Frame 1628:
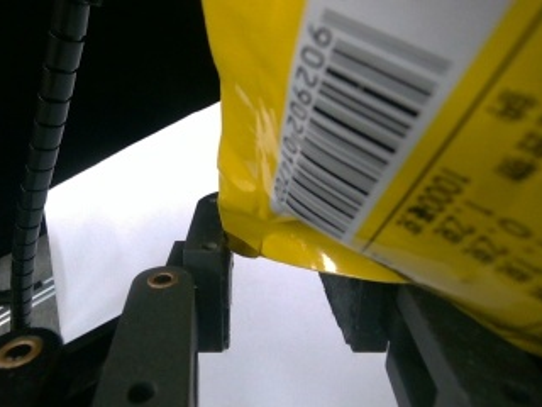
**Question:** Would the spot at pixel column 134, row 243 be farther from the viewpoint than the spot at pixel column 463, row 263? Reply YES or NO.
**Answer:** YES

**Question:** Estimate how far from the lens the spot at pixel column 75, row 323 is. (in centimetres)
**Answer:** It's about 24.8 centimetres away.

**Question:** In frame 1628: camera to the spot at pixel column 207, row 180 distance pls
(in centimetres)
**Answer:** The depth is 31.3 centimetres.

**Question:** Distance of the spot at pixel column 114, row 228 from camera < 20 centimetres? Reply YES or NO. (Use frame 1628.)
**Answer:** NO

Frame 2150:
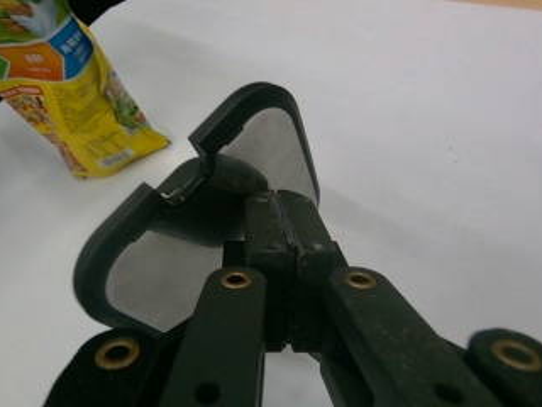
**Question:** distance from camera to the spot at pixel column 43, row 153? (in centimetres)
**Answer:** Close to 37.9 centimetres.

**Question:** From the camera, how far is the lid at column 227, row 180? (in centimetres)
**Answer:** Its depth is about 11.0 centimetres.

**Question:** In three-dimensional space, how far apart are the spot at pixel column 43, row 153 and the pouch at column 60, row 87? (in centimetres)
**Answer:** Straight line: 15.8 centimetres.

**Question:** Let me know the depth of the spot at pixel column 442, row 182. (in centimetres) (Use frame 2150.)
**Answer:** 23.8 centimetres or so.

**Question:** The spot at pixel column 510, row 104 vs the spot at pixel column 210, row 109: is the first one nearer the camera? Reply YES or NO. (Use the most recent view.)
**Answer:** YES

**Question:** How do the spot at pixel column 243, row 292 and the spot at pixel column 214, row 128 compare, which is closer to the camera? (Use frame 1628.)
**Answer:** It's the spot at pixel column 243, row 292.

